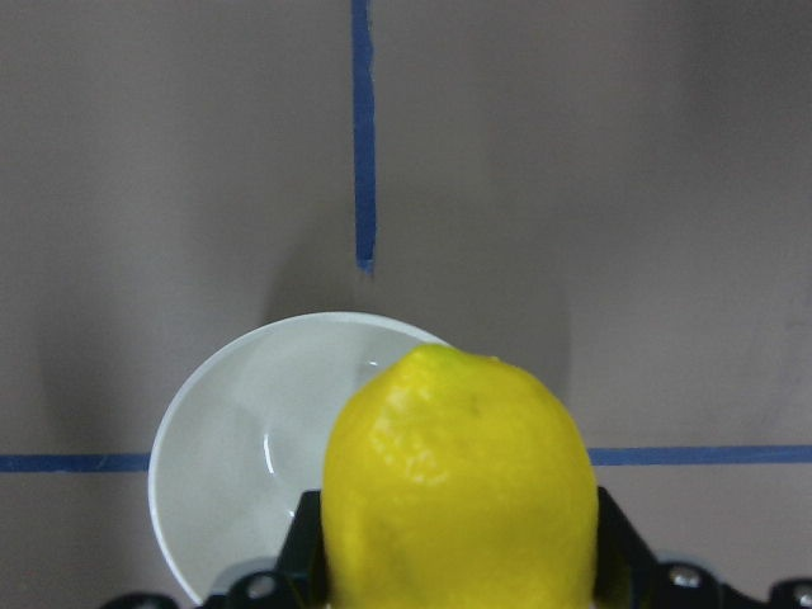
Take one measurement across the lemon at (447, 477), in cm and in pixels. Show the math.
Real size ≈ 6.9 cm
Endpoints: (324, 477), (594, 477)
Size in pixels = 594 - 324 = 270 px
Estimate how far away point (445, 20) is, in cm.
26.2
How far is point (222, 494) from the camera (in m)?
0.277
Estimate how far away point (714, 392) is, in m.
0.300
